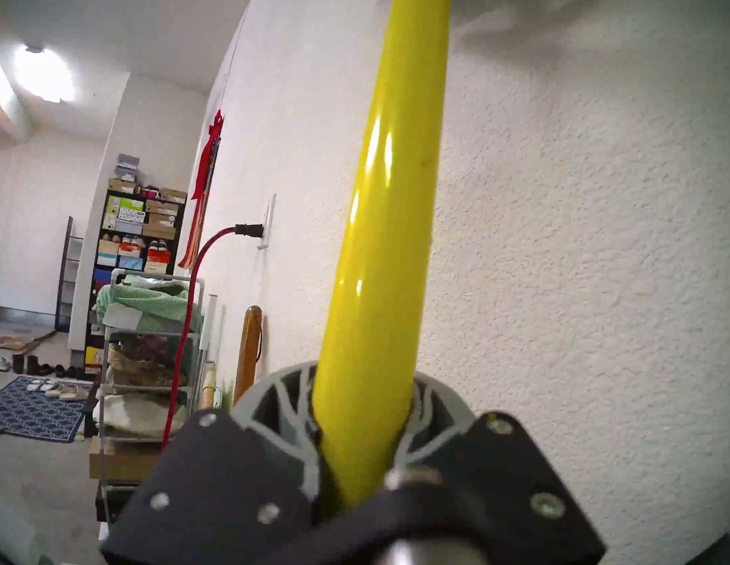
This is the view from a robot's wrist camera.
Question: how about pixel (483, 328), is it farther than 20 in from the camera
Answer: no

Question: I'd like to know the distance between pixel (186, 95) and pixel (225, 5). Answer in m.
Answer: 1.432 m

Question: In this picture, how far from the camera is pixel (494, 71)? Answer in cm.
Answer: 24.6 cm

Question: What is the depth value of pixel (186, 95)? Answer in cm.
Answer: 328.7 cm

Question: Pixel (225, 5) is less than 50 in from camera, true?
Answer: no

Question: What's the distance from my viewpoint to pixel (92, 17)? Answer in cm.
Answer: 206.4 cm

